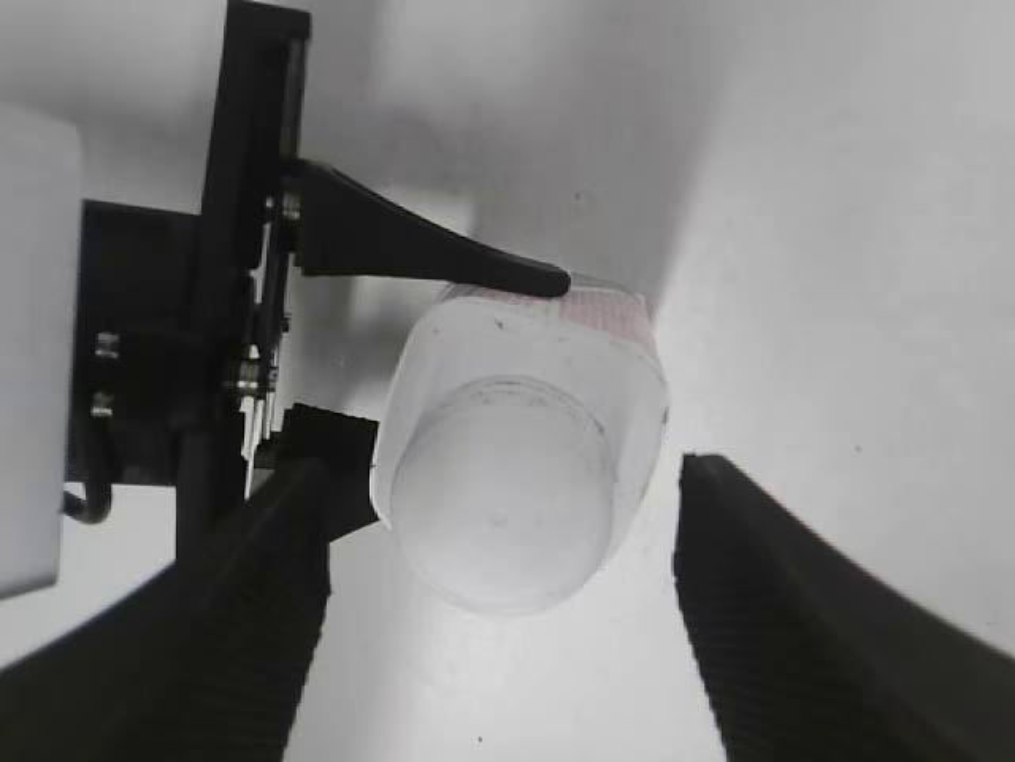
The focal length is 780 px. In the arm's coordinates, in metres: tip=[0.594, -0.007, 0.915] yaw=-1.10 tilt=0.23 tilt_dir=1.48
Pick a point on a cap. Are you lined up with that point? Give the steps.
Cap: pixel (500, 511)
Where the gripper would land: (514, 485)
Offset right in the image ~ -0.002 m
Offset up in the image ~ -0.004 m
Image right, in the arm's axes = (cos(yaw), sin(yaw)) = (cos(-1.10), sin(-1.10)) = (0.454, -0.891)
Image up, in the arm's axes = (-sin(yaw), cos(yaw)) = (0.891, 0.454)
Move = offset right * image right + offset up * image up = -0.002 * (0.454, -0.891) + (-0.004) * (0.891, 0.454) = (-0.004, 0.000) m
New position = tip + move = (0.594, -0.007) + (-0.004, 0.000) = (0.590, -0.007) m
Length of the move = sqrt((-0.004)**2 + 0.000**2) = 0.004 m
Lined up (within 0.02 m)? 0.004 < 0.02, so yes
